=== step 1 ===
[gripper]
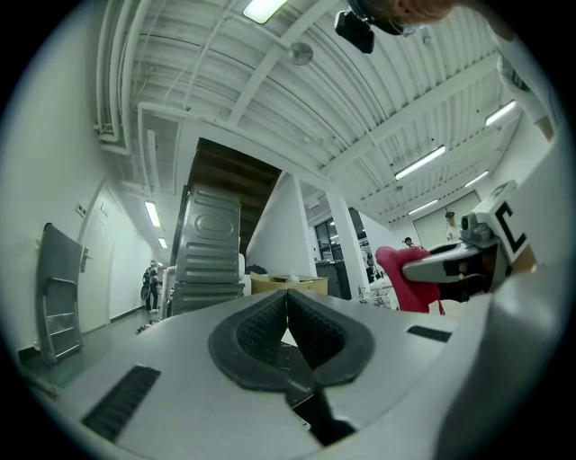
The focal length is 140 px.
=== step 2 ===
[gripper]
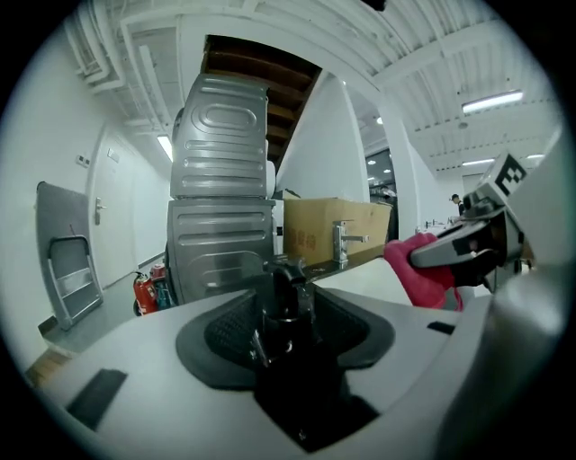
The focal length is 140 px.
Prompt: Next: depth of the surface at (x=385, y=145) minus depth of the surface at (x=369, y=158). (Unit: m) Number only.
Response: -0.84

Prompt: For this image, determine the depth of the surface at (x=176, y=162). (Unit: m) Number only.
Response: 0.49

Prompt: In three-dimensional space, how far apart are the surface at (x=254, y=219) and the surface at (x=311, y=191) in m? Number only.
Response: 1.12

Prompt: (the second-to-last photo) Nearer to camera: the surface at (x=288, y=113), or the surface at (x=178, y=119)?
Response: surface at (x=178, y=119)

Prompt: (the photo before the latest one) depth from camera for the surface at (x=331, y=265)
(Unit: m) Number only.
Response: 1.91

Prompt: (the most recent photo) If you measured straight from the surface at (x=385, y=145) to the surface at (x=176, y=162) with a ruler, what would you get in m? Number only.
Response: 4.49

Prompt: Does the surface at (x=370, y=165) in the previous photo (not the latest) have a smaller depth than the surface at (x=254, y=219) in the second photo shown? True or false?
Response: false

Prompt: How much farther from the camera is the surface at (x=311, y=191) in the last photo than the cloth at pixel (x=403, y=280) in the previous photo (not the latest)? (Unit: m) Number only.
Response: 1.46

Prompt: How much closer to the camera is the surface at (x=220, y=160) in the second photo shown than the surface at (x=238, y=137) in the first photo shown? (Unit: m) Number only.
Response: 0.76

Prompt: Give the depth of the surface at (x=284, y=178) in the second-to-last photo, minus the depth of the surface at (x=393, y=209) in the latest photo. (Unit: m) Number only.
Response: 0.75

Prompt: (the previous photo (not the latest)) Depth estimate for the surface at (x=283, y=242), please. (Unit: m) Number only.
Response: 1.94

